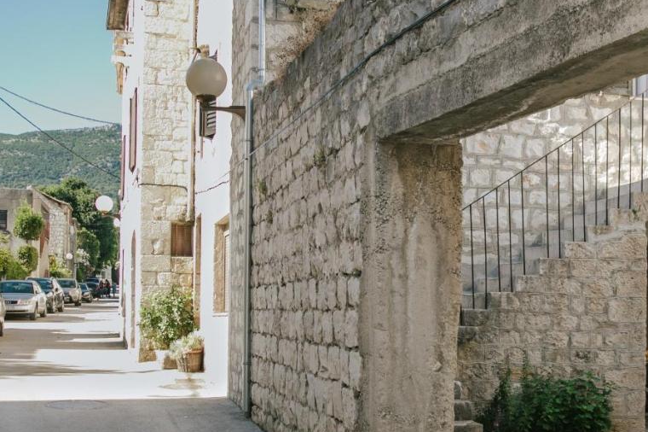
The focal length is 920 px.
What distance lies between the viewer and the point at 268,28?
1016 cm

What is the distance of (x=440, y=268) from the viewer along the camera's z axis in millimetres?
5477

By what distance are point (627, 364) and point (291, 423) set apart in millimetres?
3634

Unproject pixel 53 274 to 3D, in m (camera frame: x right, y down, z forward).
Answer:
(-16.63, 3.64, 57.99)

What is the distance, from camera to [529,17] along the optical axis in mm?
4065

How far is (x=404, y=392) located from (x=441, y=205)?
44.7 inches

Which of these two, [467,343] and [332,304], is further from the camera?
[467,343]

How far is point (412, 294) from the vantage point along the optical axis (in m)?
5.42

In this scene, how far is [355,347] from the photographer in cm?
563

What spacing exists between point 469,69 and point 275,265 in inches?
161

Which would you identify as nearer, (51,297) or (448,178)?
(448,178)

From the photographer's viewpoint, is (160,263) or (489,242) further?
(160,263)

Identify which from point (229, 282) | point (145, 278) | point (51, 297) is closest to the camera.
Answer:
point (229, 282)

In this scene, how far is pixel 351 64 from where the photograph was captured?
6074 mm

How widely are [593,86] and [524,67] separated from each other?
1.16 feet

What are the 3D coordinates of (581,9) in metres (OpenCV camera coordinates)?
(1.04, -0.83, 3.69)

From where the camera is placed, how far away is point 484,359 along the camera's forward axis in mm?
8695

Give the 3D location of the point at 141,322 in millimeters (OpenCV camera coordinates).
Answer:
(-3059, 1789, 15634)

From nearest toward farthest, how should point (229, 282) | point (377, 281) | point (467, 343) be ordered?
point (377, 281) < point (467, 343) < point (229, 282)

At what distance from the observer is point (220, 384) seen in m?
12.1

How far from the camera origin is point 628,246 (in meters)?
9.07

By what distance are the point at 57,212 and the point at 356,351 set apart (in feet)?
197

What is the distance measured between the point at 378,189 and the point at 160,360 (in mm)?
10509
